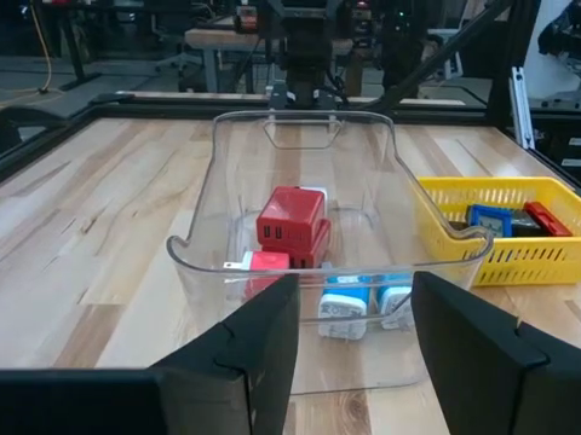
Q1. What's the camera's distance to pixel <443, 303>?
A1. 3.2 inches

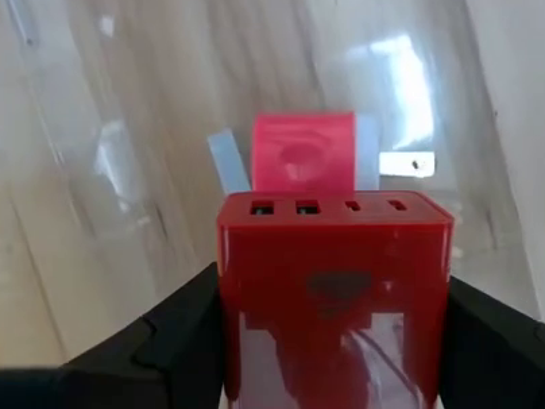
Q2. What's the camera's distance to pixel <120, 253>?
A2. 6.4 inches

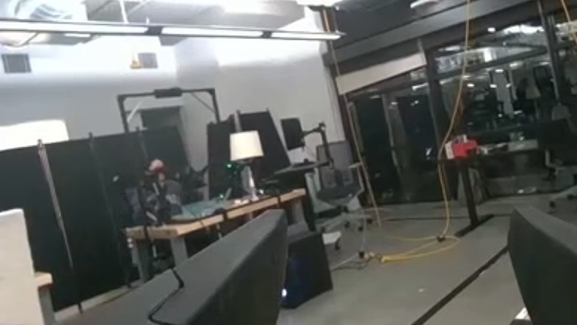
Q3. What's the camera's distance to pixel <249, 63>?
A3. 213.9 inches

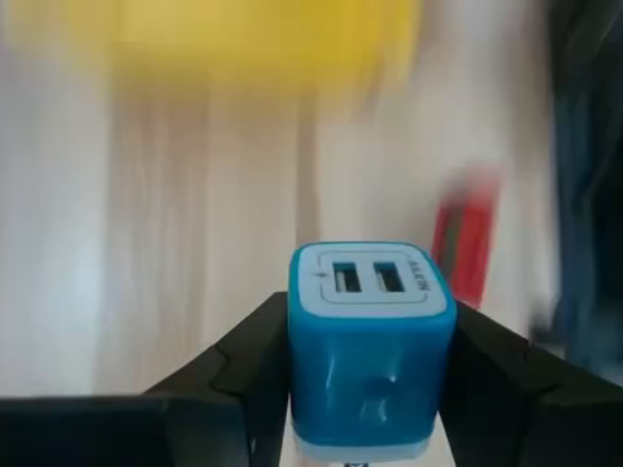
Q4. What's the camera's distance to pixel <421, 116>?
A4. 9.2 inches

